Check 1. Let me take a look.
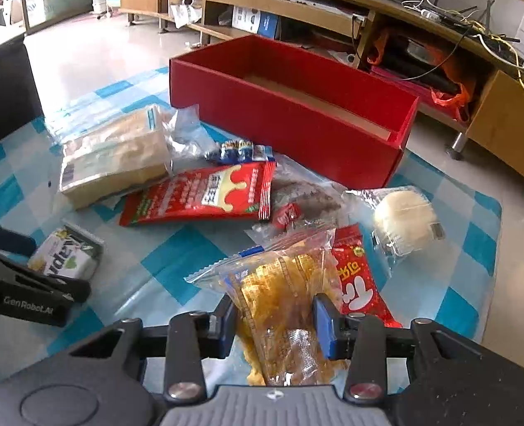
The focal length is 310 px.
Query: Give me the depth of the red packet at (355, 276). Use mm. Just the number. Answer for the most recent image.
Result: 224
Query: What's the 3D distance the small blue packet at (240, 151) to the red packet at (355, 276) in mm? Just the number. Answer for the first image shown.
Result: 156
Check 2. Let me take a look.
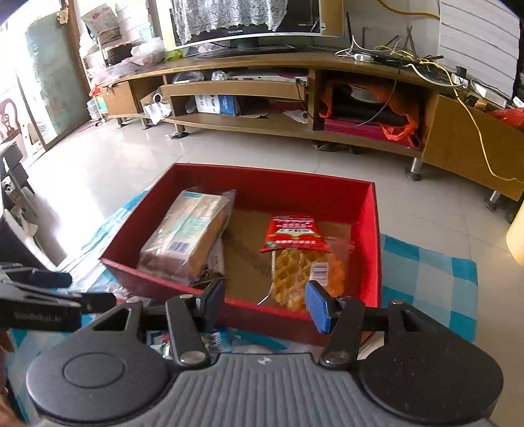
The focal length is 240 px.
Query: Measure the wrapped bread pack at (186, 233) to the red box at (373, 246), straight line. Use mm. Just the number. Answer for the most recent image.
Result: 191
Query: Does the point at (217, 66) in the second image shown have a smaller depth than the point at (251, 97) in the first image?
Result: nope
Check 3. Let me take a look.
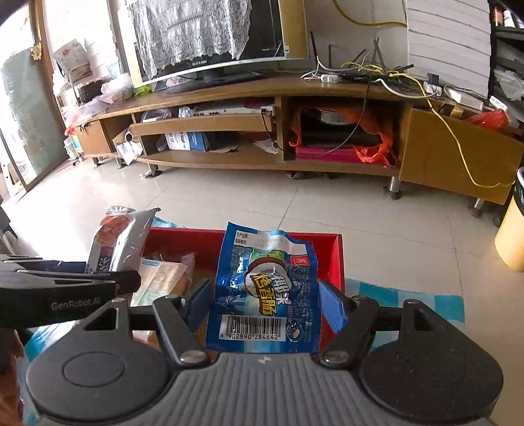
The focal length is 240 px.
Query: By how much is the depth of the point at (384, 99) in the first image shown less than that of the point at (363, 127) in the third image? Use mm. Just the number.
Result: 287
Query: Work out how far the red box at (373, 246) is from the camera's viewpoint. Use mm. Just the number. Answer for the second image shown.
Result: 216
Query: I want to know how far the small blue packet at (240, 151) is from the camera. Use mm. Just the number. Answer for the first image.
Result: 294
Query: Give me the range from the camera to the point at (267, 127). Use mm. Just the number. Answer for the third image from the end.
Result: 314
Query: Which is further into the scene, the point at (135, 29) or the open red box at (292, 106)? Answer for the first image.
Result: point at (135, 29)
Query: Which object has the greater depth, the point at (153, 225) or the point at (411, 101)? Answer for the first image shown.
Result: point at (411, 101)
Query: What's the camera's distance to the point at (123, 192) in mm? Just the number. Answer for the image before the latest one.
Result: 895
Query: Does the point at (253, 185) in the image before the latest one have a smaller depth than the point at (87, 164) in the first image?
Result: nope
